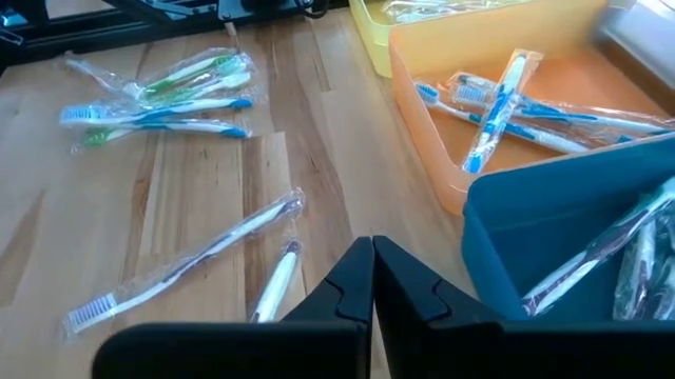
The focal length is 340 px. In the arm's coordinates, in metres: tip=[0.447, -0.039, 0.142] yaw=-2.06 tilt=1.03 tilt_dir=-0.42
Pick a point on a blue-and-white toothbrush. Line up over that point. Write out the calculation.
Blue-and-white toothbrush: at (471, 93)
Where the gripper would land: (385, 353)
Gap right in the image: about 0.101 m
Gap up in the image: about 0.228 m
Image right, in the arm's axes = (cos(yaw), sin(yaw)) = (cos(-2.06), sin(-2.06)) = (-0.470, -0.883)
Image up, in the arm's axes = (-sin(yaw), cos(yaw)) = (0.883, -0.470)
Move = gap right * image right + gap up * image up = 0.101 * (-0.470, -0.883) + 0.228 * (0.883, -0.470) = (0.154, -0.196) m
New position = tip + move = (0.447, -0.039) + (0.154, -0.196) = (0.601, -0.235) m
Distance to move = sqrt(0.154^2 + (-0.196)^2) = 0.249 m
Lined up to begin with (within 0.02 m)? 0.249 >= 0.02, so no
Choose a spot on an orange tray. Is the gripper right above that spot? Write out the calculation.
Orange tray: at (546, 26)
Where the gripper would land: (385, 353)
Gap right in the image: about 0.189 m
Gap up in the image: about 0.300 m
Image right, in the arm's axes = (cos(yaw), sin(yaw)) = (cos(-2.06), sin(-2.06)) = (-0.470, -0.883)
Image up, in the arm's axes = (-sin(yaw), cos(yaw)) = (0.883, -0.470)
Move = gap right * image right + gap up * image up = 0.189 * (-0.470, -0.883) + 0.300 * (0.883, -0.470) = (0.176, -0.308) m
New position = tip + move = (0.447, -0.039) + (0.176, -0.308) = (0.623, -0.347) m
Distance to move = sqrt(0.176^2 + (-0.308)^2) = 0.355 m
Lined up (within 0.02 m)? 0.355 >= 0.02, so no
